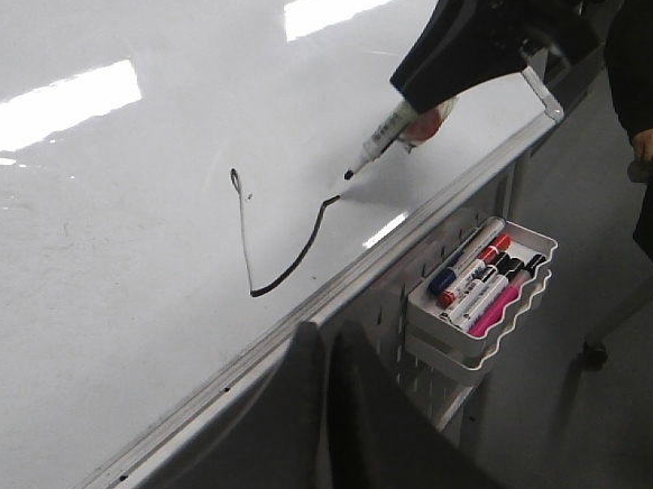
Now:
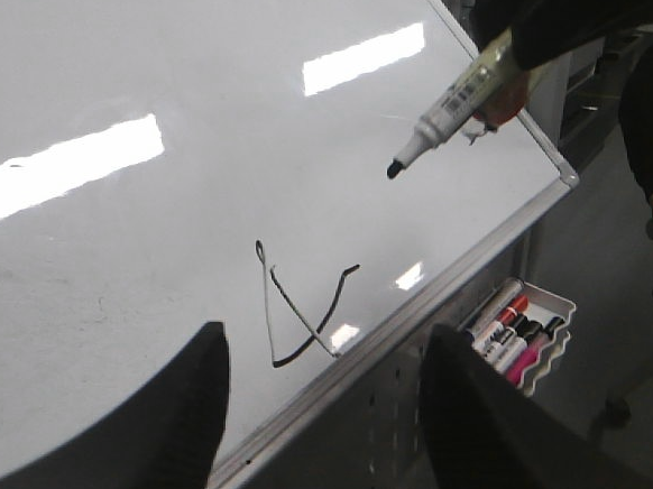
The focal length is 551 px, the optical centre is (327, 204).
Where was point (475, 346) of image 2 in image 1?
[456, 285]
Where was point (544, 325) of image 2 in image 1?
[526, 263]
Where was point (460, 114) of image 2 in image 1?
moved
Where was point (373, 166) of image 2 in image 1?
[353, 96]
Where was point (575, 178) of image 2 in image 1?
[559, 113]
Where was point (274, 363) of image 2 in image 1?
[252, 293]
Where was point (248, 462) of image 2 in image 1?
[226, 390]
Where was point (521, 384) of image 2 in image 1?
[502, 320]
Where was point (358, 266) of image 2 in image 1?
[338, 197]
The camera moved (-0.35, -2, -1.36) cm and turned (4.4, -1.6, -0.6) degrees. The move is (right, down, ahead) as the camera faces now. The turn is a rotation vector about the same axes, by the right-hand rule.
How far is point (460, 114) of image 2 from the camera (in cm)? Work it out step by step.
Match in image 1: it moved, so can't triangulate
Estimated depth ≈ 21.7 cm
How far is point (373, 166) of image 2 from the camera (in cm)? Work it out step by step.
Match in image 1: (353, 96)
Lens distortion: small
With the camera's turn undone = (353, 96) rotated by (-4.4, 1.6, 0.6) degrees = (369, 140)
Parallax in y = 140 − 166 = -26 px
Pixels from centre = 140 − 204 = -64 px
Depth = (focal length × move down − pixels from centre × move ahead) ÷ parallax = (551 × (-2) − (-64) × (-1.36)) ÷ (-26) = (-1102 − 87.04) ÷ (-26) = -1189.04 ÷ (-26) = 45.7 cm
